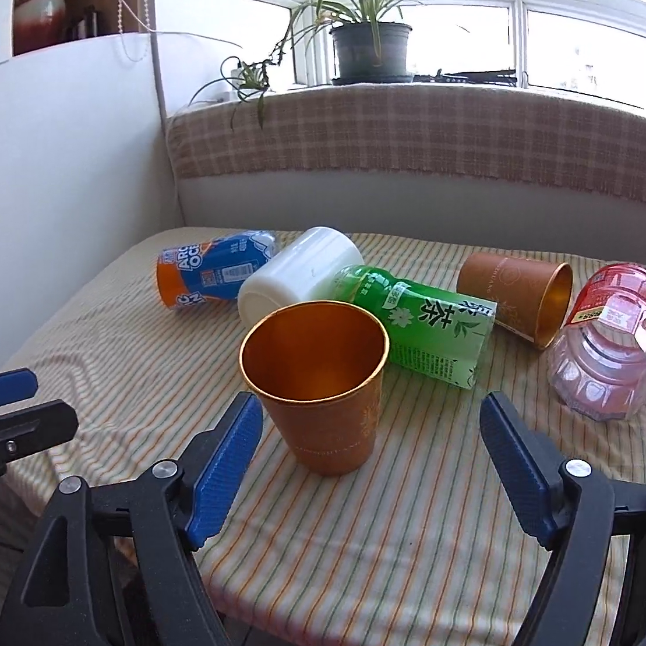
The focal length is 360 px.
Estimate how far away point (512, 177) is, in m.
0.448
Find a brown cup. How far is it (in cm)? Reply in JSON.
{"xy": [312, 360], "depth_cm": 20.3}
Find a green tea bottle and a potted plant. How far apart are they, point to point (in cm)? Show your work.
Green tea bottle: at (438, 331), depth ≈ 21.7 cm
Potted plant: at (370, 46), depth ≈ 47.5 cm
Gap across the image ≈ 43.4 cm
Depth gap = 47.5 - 21.7 = 25.8 cm
Total distance = √(gap across the image² + depth gap²) = √(43.4² + 25.8²) = 50.5 cm
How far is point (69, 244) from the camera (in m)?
0.415
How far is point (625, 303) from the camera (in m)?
0.183
